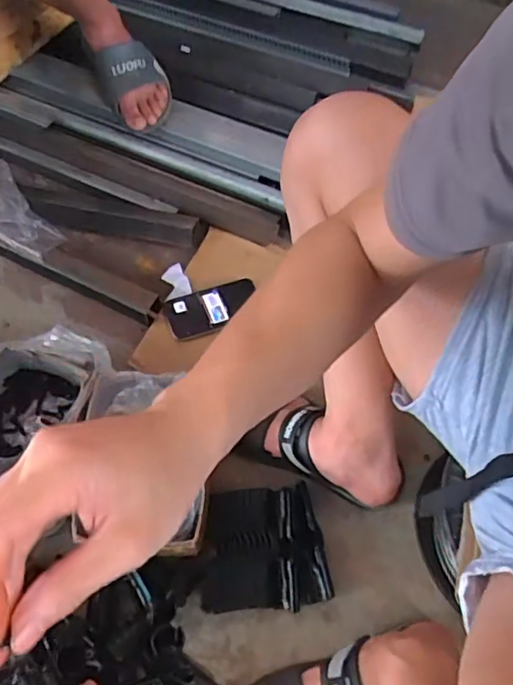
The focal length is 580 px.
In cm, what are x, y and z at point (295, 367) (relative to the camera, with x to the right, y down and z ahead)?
(2.4, 1.6, 38.6)

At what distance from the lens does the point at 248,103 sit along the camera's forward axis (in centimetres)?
104.0

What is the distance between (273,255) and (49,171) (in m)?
0.437

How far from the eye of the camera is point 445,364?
0.575 metres

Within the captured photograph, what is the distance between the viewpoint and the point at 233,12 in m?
1.153

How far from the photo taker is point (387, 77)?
1110 millimetres

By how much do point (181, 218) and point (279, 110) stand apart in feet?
0.955

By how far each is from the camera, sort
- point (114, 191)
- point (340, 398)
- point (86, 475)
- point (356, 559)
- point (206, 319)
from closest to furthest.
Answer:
point (86, 475), point (340, 398), point (356, 559), point (206, 319), point (114, 191)

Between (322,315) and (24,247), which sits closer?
(322,315)

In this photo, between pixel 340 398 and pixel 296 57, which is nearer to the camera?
pixel 340 398

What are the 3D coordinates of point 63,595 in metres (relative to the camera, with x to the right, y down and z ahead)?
(-0.088, 0.115, 0.267)

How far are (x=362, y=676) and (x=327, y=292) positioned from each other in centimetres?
43.1

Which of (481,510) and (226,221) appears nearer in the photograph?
(481,510)

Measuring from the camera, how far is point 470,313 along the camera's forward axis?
1.795 feet

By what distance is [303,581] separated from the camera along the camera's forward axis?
724mm

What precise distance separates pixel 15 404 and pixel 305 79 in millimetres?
756

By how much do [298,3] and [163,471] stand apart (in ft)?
3.791

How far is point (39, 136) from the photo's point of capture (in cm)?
100.0

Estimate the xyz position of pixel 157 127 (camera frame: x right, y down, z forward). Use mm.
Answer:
(-165, -359, 949)

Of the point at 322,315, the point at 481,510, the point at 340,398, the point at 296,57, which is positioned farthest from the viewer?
the point at 296,57

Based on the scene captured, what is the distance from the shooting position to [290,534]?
0.720m

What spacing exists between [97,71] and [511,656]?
3.157 feet

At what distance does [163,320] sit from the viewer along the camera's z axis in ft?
2.816
